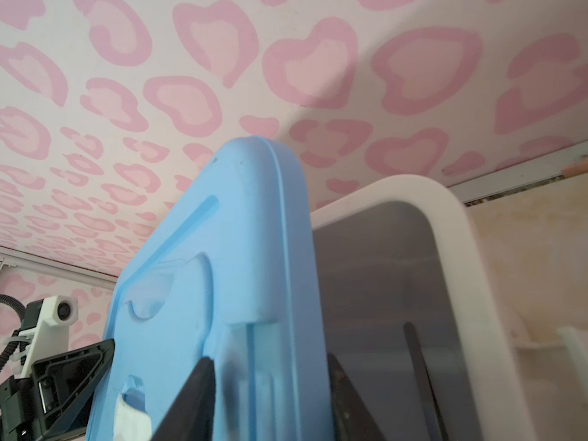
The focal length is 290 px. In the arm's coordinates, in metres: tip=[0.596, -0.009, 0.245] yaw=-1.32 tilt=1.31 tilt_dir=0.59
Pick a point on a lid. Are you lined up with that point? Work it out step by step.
Lid: pixel (248, 326)
Spot straight below the gripper: (258, 372)
Error right in the picture ≈ 0.011 m, after correcting for the viewing angle (in raw pixels, the point is left of the landing spot)
Error up in the picture ≈ 0.008 m
Picture right, in the arm's axes = (cos(yaw), sin(yaw)) = (cos(-1.32), sin(-1.32)) = (0.248, -0.969)
Picture up, in the arm's axes = (-sin(yaw), cos(yaw)) = (0.969, 0.248)
Move = error right · picture right + error up · picture up = 0.011 · (0.248, -0.969) + 0.008 · (0.969, 0.248) = (0.010, -0.009) m
Goal = tip + move = (0.596, -0.009) + (0.010, -0.009) = (0.606, -0.018) m
Length of the move = √(0.010² + (-0.009)²) = 0.013 m
Lined up (within 0.02 m)? 0.013 < 0.02, so yes
